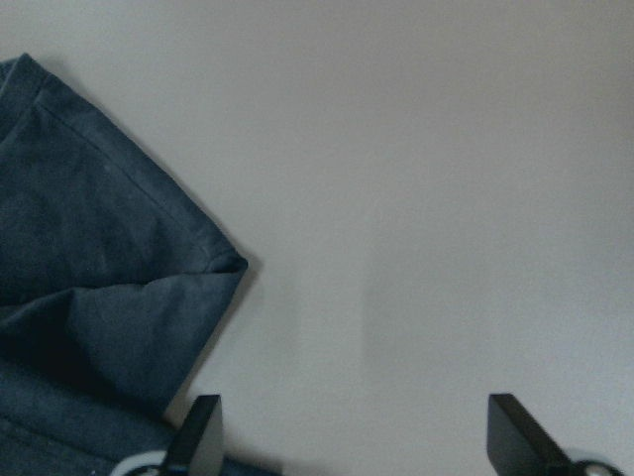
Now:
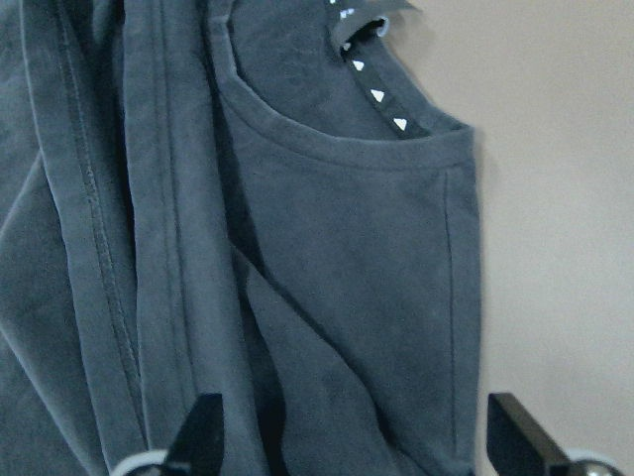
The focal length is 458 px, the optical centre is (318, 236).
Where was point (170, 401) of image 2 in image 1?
out of view
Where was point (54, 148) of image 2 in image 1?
out of view
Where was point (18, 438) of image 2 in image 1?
out of view
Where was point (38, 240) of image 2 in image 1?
out of view
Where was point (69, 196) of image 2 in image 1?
out of view
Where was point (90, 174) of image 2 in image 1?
out of view
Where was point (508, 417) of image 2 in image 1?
on the gripper
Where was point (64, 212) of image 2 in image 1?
out of view
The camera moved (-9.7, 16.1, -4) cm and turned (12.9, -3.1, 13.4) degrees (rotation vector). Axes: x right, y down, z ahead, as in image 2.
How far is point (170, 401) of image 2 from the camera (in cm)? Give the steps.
In image 1: out of view, so can't triangulate
Estimated depth ≈ 20.2 cm
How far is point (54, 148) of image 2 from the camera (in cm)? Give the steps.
In image 1: out of view, so can't triangulate
Estimated depth ≈ 24.1 cm
